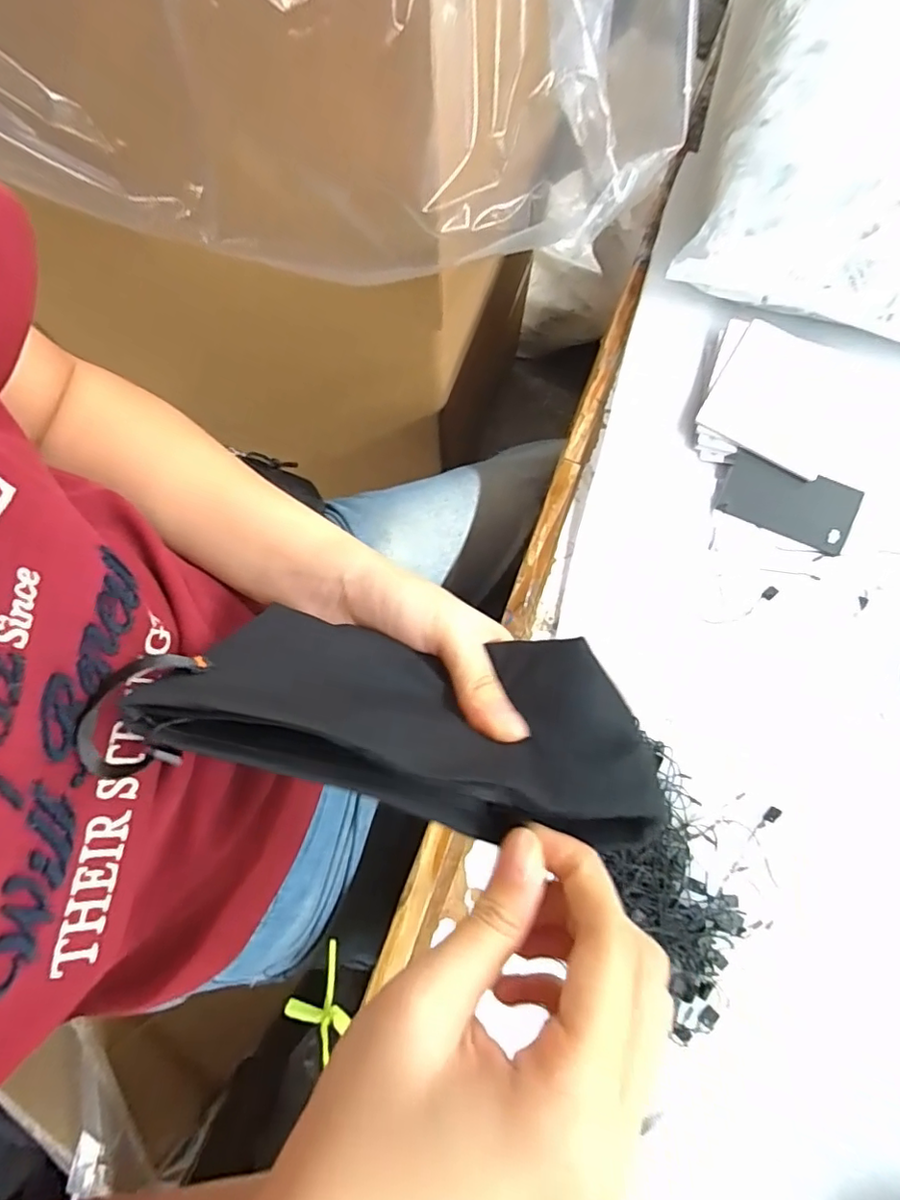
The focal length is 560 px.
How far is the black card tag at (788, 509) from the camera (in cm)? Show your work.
Edges: (720, 472), (852, 526)
True span ≈ 10.3 cm
Span in the image = √((852 - 720)² + (526 - 472)²) = 143 px
Distance from the camera = focal length × true span / span in the image = 560 × 10.3 / 143 = 40.3 cm
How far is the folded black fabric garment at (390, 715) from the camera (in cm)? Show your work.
Edges: (121, 701), (656, 758)
True span ≈ 21.0 cm
Span in the image = √((656 - 121)² + (758 - 701)²) = 538 px
Distance from the camera = focal length × true span / span in the image = 560 × 21.0 / 538 = 21.9 cm
